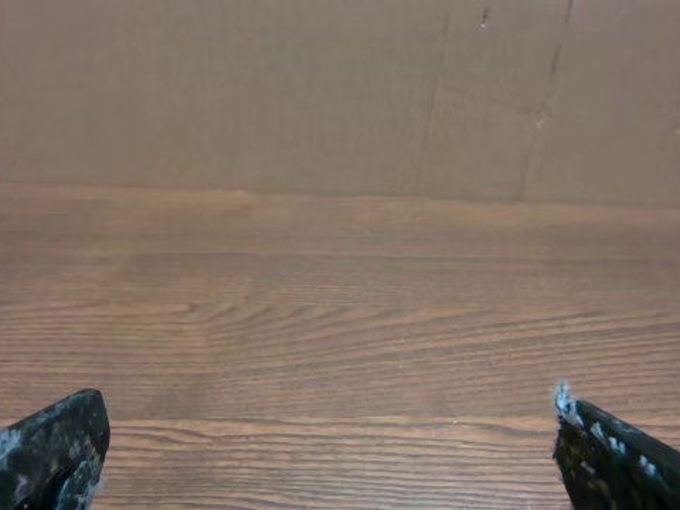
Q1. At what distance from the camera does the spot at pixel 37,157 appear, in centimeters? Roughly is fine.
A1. 59 cm.

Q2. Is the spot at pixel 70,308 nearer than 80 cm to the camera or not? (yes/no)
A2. Yes.

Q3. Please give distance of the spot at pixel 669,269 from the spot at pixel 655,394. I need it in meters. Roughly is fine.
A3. 0.22 m.

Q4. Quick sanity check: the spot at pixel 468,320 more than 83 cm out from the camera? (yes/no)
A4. No.

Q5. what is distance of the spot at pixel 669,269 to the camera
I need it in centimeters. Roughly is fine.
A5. 50 cm.

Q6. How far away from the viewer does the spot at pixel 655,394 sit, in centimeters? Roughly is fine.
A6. 34 cm.

